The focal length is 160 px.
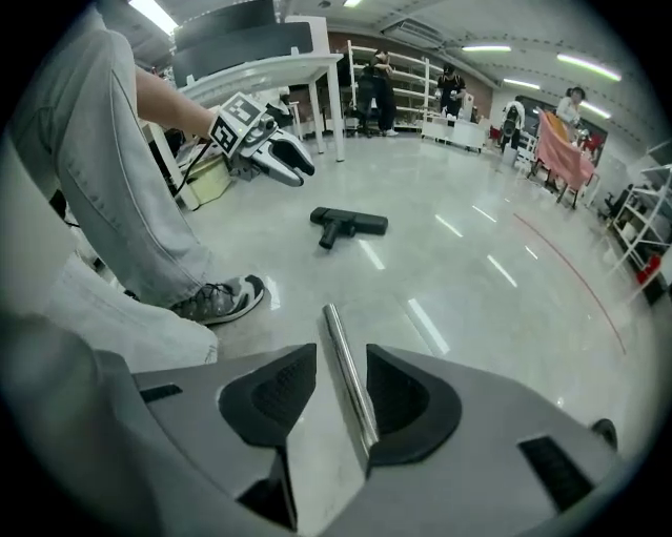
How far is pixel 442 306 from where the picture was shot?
29.5 centimetres

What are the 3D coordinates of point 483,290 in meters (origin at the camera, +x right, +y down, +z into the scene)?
(0.357, 0.055, 0.299)

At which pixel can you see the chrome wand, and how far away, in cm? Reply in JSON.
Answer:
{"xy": [351, 389], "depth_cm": 21.0}

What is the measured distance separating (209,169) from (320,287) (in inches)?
46.67

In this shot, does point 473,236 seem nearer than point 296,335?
No

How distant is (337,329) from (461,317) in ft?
0.85

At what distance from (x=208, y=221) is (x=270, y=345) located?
80.0cm

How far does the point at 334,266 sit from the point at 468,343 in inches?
13.43

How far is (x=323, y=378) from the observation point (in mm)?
239

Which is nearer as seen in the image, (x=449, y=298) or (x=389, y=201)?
(x=449, y=298)

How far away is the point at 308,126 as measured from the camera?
8.710 ft

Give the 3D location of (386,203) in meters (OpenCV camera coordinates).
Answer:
(0.198, -0.257, 0.580)

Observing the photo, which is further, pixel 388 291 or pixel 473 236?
pixel 473 236

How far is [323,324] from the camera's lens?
304 mm

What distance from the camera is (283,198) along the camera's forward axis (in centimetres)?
71.7

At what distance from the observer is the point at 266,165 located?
0.755 feet

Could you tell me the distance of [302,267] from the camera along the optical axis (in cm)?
40.7

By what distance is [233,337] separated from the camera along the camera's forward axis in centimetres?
29.7
